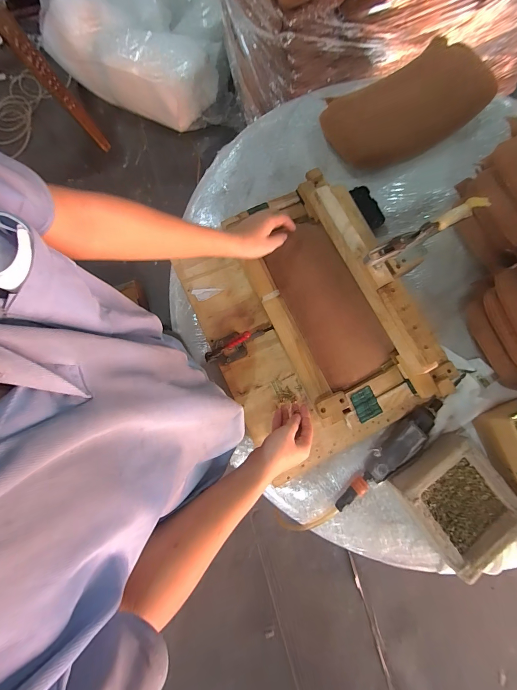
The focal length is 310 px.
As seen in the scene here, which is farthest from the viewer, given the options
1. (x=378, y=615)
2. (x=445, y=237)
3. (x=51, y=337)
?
(x=378, y=615)

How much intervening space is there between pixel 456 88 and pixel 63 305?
0.99 meters

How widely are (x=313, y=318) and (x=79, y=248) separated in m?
0.41

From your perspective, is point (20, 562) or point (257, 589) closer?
point (20, 562)

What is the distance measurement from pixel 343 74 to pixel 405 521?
121.0cm

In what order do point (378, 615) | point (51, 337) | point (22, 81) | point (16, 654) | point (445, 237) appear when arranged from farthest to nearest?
1. point (22, 81)
2. point (378, 615)
3. point (445, 237)
4. point (51, 337)
5. point (16, 654)

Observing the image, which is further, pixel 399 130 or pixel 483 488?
pixel 399 130

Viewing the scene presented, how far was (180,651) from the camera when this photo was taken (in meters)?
1.35

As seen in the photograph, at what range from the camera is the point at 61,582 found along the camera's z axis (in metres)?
0.18

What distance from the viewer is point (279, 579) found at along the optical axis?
4.431ft

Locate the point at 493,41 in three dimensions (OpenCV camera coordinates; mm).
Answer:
(785, -1012, 894)

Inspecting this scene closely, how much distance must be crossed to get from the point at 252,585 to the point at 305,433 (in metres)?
1.14

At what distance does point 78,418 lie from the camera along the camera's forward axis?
200 millimetres

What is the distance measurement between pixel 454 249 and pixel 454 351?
24.4 cm

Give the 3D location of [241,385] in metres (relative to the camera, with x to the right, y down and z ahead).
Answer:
(-0.035, 0.078, 0.659)

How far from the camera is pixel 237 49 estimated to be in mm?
1117

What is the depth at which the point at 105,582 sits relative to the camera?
0.786 ft

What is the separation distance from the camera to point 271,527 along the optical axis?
4.462 ft

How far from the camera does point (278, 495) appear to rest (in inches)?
25.71

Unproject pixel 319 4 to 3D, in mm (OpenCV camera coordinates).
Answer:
(156, -868, 690)

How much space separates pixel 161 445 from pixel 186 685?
1568mm

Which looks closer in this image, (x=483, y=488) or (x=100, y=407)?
(x=100, y=407)

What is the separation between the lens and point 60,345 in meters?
0.21
